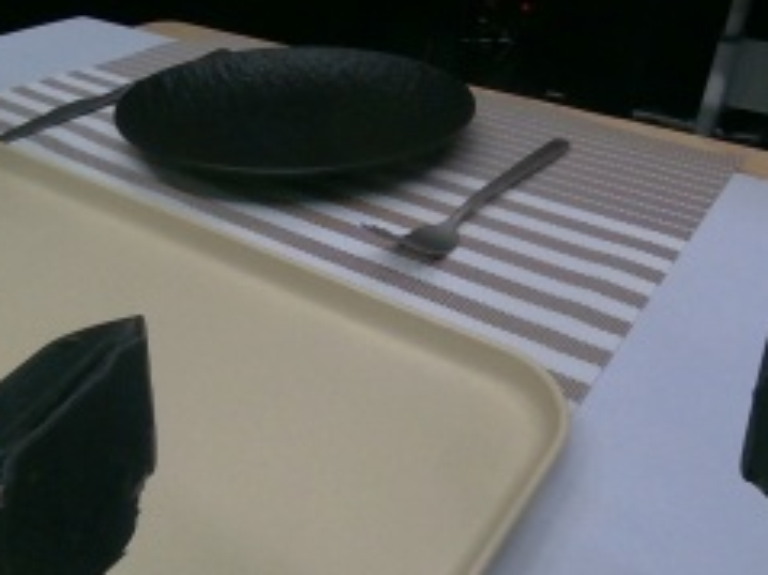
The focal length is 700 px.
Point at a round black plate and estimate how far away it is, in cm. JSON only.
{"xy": [277, 110], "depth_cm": 43.5}
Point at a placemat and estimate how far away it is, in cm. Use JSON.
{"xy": [551, 274], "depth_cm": 30.4}
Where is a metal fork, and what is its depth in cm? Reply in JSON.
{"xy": [432, 239], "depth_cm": 32.4}
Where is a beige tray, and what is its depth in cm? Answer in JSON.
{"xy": [361, 428], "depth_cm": 22.5}
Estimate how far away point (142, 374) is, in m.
0.085
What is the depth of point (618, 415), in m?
0.235
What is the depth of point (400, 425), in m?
0.226
